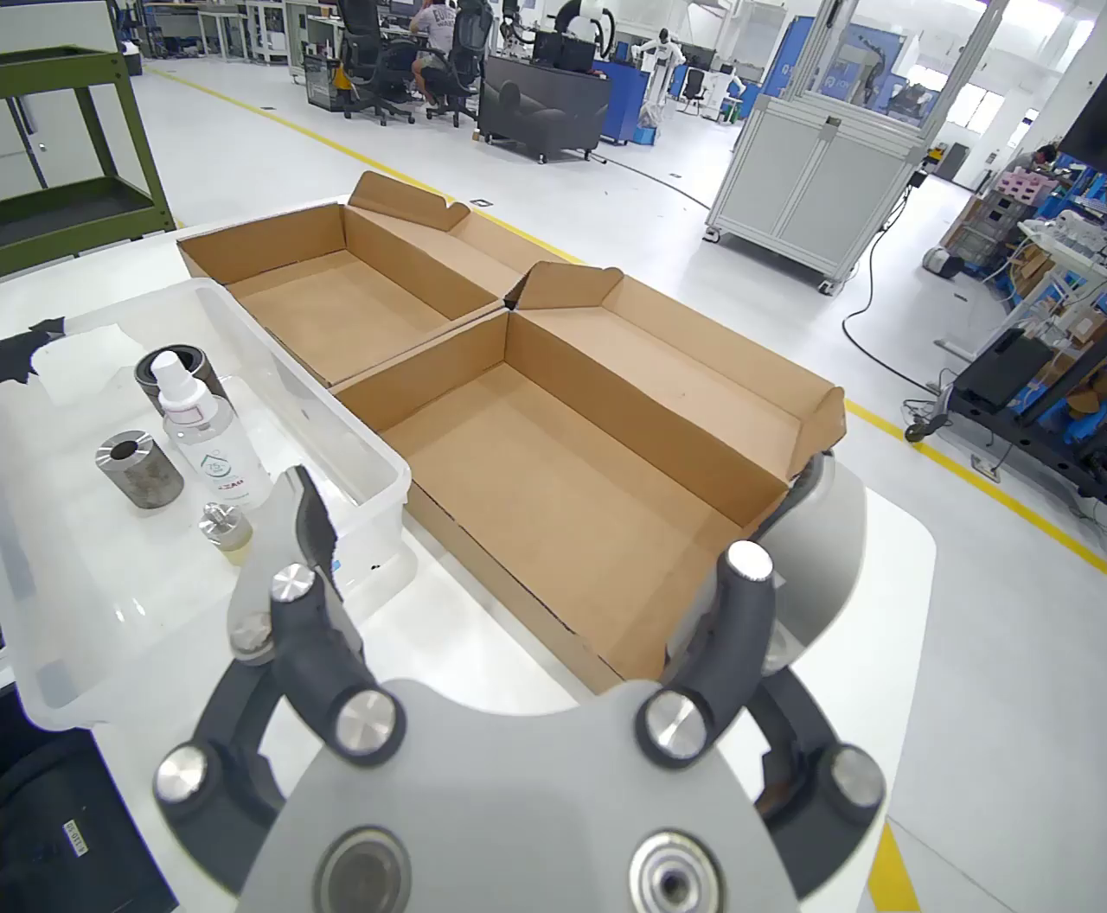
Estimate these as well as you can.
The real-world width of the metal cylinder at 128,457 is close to 4 centimetres.
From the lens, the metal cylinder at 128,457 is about 28 centimetres away.
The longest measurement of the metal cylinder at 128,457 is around 6 centimetres.
